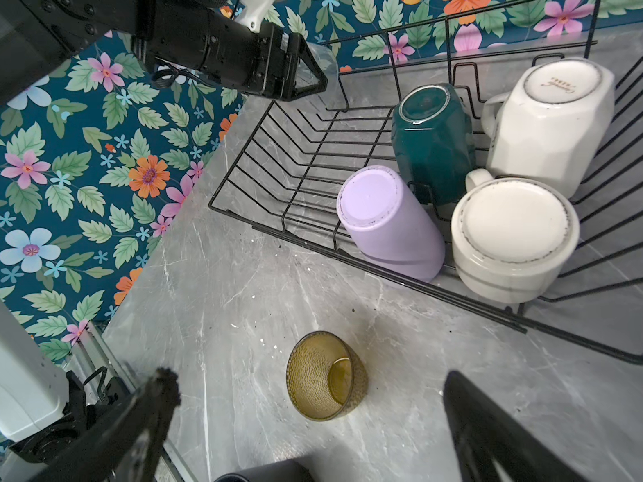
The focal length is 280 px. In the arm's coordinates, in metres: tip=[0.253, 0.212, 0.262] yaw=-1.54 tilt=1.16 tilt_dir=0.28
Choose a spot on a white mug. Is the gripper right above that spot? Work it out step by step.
White mug: pixel (553, 119)
Spot straight below the gripper: (429, 420)
Offset right in the picture ≈ 0.159 m
Offset up in the picture ≈ 0.170 m
Picture right, in the arm's axes = (cos(yaw), sin(yaw)) = (cos(-1.54), sin(-1.54)) = (0.031, -1.000)
Picture up, in the arm's axes = (-sin(yaw), cos(yaw)) = (1.000, 0.031)
Move = offset right × picture right + offset up × picture up = 0.159 × (0.031, -1.000) + 0.170 × (1.000, 0.031) = (0.175, -0.154) m
Goal = tip + move = (0.253, 0.212) + (0.175, -0.154) = (0.428, 0.058) m
Distance to move = √(0.175² + (-0.154)²) = 0.233 m
Lined up (within 0.02 m)? 0.233 ≥ 0.02, so no
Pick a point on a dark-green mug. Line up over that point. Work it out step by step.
Dark-green mug: pixel (432, 139)
Spot straight below the gripper: (429, 420)
Offset right in the picture ≈ 0.079 m
Offset up in the picture ≈ 0.204 m
Picture right, in the arm's axes = (cos(yaw), sin(yaw)) = (cos(-1.54), sin(-1.54)) = (0.031, -1.000)
Picture up, in the arm's axes = (-sin(yaw), cos(yaw)) = (1.000, 0.031)
Move = offset right × picture right + offset up × picture up = 0.079 × (0.031, -1.000) + 0.204 × (1.000, 0.031) = (0.206, -0.073) m
Goal = tip + move = (0.253, 0.212) + (0.206, -0.073) = (0.459, 0.139) m
Distance to move = √(0.206² + (-0.073)²) = 0.219 m
Lined up before the move (within 0.02 m)? 0.219 ≥ 0.02, so no
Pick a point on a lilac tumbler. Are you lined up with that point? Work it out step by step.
Lilac tumbler: pixel (391, 228)
Spot straight below the gripper: (429, 420)
Offset right in the picture ≈ 0.027 m, after correcting for the viewing angle (in raw pixels, the point is left of the landing spot)
Offset up in the picture ≈ 0.116 m
Picture right, in the arm's axes = (cos(yaw), sin(yaw)) = (cos(-1.54), sin(-1.54)) = (0.031, -1.000)
Picture up, in the arm's axes = (-sin(yaw), cos(yaw)) = (1.000, 0.031)
Move = offset right × picture right + offset up × picture up = 0.027 × (0.031, -1.000) + 0.116 × (1.000, 0.031) = (0.117, -0.023) m
Goal = tip + move = (0.253, 0.212) + (0.117, -0.023) = (0.370, 0.189) m
Distance to move = √(0.117² + (-0.023)²) = 0.119 m
Lined up (within 0.02 m)? 0.119 ≥ 0.02, so no
